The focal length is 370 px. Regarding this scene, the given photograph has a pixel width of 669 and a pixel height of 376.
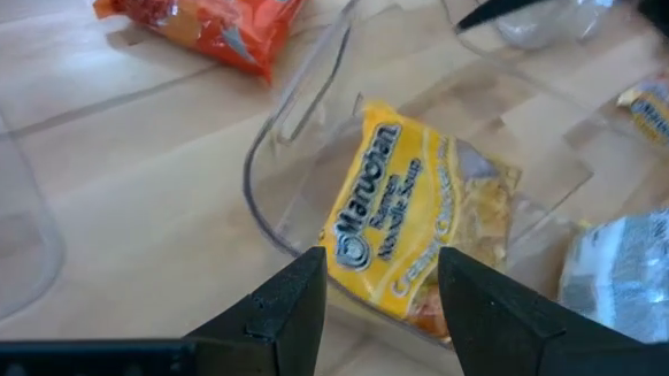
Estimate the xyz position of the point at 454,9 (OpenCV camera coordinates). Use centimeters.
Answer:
(12.0, -17.8, 37.0)

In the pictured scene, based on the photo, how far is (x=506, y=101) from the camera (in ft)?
1.079

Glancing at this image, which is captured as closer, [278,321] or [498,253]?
[278,321]

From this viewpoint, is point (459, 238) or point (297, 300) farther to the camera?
point (459, 238)

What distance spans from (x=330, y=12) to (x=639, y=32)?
1.266 ft

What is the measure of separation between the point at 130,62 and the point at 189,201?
0.113m

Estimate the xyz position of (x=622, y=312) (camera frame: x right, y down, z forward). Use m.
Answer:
(0.154, 0.067, 0.190)

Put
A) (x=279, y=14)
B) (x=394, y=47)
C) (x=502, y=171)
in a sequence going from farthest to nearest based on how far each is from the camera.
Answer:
1. (x=394, y=47)
2. (x=279, y=14)
3. (x=502, y=171)

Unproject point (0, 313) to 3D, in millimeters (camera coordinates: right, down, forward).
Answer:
(-161, 60, 183)

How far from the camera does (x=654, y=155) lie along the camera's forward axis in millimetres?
341

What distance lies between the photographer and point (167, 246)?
213 mm

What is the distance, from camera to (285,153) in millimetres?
256

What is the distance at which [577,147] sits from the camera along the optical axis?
1.060 feet

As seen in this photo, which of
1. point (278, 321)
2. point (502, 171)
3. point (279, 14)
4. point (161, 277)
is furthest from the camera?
point (279, 14)

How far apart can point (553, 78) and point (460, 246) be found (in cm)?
24.8

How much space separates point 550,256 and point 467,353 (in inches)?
8.82

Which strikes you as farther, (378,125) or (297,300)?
(378,125)

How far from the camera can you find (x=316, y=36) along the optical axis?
1.021ft

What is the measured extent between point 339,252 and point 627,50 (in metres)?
0.438

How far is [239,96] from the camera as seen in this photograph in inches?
10.56

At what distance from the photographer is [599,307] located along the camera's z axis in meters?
0.199

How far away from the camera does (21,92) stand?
0.768 ft

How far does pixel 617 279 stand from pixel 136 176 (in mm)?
286
